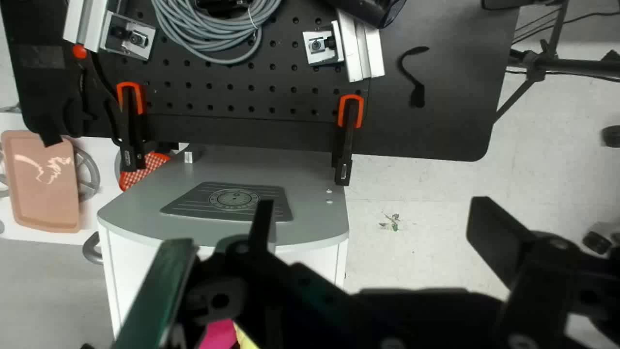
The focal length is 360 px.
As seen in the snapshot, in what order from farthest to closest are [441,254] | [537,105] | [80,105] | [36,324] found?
[36,324]
[441,254]
[537,105]
[80,105]

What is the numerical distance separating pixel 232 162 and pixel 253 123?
98 mm

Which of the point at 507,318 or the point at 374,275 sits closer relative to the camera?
the point at 507,318

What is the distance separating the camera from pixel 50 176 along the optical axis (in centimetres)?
73.7

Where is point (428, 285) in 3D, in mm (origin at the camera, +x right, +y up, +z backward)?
(452, -419, -1342)

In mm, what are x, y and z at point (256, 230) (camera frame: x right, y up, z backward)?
(-19, -20, -127)

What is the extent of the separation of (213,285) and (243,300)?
12 millimetres

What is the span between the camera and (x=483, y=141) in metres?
0.443

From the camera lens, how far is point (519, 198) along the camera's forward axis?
3.959 ft

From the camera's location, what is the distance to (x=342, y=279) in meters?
0.369

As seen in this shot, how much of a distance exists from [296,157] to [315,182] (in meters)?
0.104

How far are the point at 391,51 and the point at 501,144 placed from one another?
2.958 feet

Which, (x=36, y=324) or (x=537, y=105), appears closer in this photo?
(x=537, y=105)

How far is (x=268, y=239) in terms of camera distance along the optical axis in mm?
126

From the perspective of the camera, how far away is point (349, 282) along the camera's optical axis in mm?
1342

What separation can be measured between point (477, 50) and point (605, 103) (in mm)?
995

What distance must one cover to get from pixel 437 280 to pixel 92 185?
45.89 inches

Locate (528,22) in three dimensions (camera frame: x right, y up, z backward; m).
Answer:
(0.579, 0.400, -0.937)

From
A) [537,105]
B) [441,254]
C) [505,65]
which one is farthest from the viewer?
[441,254]

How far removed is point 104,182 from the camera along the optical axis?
30.21 inches

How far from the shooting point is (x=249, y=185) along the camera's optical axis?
43.7 centimetres

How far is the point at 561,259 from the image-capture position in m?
0.107

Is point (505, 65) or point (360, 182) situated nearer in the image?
point (505, 65)
